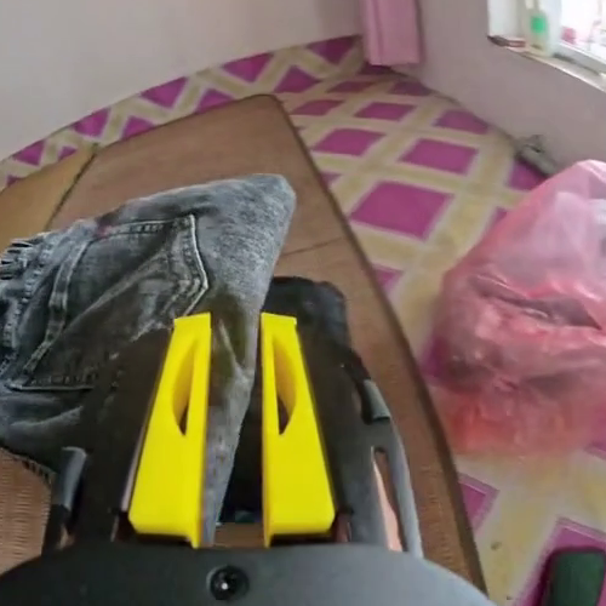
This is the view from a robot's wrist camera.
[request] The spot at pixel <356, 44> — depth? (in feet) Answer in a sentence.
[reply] Its depth is about 4.7 feet.
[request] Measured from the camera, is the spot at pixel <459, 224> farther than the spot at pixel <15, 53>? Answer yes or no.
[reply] No.
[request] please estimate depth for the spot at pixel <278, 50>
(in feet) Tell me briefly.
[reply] Depth: 4.5 feet.
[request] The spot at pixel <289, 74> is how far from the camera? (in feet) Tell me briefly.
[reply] Roughly 4.8 feet from the viewpoint.
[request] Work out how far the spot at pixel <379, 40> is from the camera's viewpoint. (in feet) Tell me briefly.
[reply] 3.9 feet, roughly.
